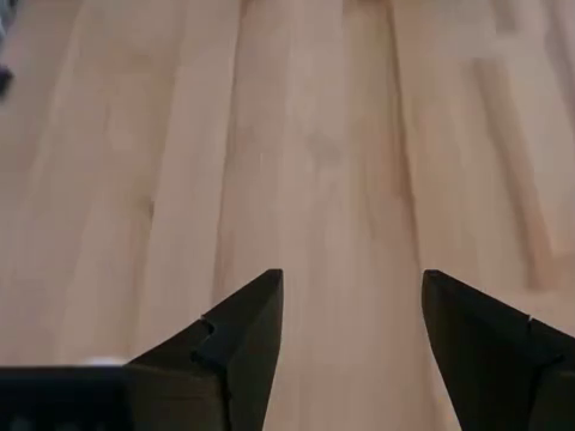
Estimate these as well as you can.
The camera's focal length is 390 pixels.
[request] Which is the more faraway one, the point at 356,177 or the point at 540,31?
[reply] point at 540,31
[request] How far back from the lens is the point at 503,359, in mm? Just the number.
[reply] 66
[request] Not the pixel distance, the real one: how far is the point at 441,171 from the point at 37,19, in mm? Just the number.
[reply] 369
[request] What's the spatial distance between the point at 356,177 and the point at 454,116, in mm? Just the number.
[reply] 98
